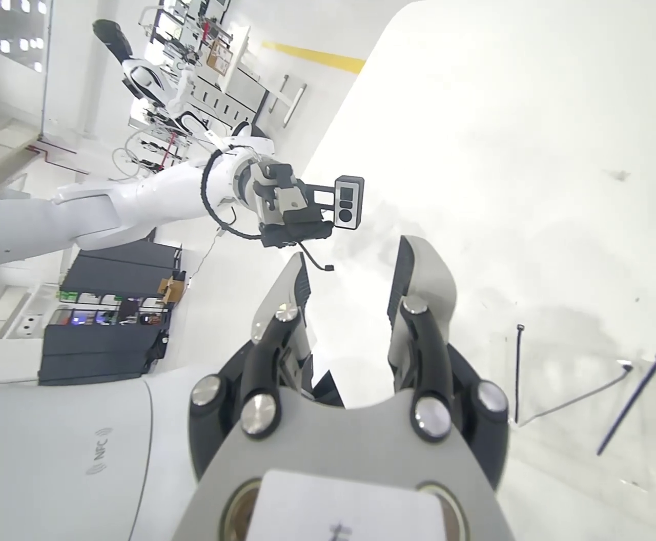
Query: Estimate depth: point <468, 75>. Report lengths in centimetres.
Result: approx. 32.8 centimetres
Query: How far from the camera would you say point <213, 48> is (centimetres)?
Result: approx. 211.8 centimetres
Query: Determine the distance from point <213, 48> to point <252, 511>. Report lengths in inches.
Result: approx. 121.8 inches
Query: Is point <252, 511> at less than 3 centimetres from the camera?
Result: no
